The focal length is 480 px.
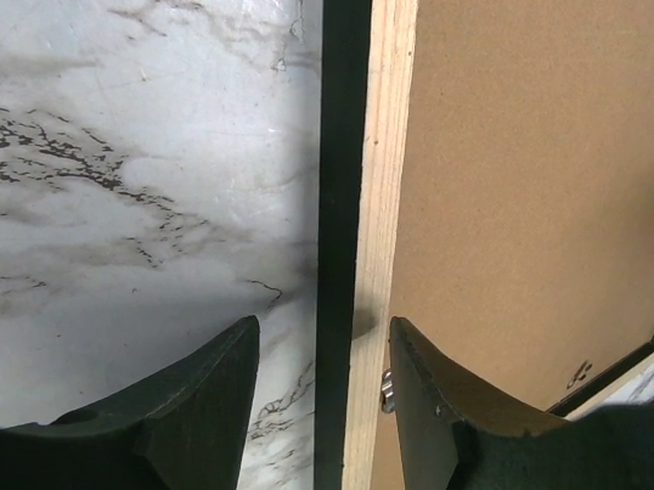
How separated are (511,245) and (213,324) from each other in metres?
0.13

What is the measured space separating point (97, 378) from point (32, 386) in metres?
0.01

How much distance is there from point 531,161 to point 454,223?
0.148 feet

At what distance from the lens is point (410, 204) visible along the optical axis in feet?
0.53

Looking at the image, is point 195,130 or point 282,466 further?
point 282,466

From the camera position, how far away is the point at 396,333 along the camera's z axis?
0.13m

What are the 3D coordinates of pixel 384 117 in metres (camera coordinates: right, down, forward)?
(0.015, -0.034, 0.127)

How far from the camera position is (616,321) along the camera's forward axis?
1.038 ft

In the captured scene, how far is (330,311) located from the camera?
0.16 metres

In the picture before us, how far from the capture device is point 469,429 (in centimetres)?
6.2

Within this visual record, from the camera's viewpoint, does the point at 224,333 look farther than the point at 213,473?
Yes

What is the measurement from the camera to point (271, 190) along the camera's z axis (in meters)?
0.14

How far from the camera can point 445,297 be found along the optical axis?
0.19 metres

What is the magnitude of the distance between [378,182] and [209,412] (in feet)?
0.24

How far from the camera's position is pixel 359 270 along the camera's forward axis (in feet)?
0.47

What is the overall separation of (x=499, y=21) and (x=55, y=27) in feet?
0.41

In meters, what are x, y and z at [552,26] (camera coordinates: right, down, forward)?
(0.079, -0.077, 0.167)

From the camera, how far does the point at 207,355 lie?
10.9cm

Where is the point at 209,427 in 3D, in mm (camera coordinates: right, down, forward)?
(-24, 38, 97)

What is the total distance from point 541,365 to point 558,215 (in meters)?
0.10

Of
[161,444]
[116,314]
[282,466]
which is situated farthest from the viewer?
[282,466]

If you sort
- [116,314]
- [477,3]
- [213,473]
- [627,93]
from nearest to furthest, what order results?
[213,473] < [116,314] < [477,3] < [627,93]

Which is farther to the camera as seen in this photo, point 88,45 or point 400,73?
point 400,73
